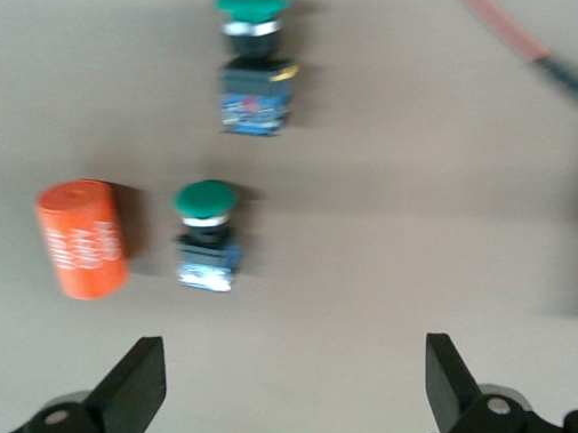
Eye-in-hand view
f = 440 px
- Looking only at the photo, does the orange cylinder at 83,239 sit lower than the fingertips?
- No.
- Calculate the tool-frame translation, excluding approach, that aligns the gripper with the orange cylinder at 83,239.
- Correction is 16.1 cm left and 0.5 cm up.
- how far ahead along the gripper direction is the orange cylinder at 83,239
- 14.8 cm or so.
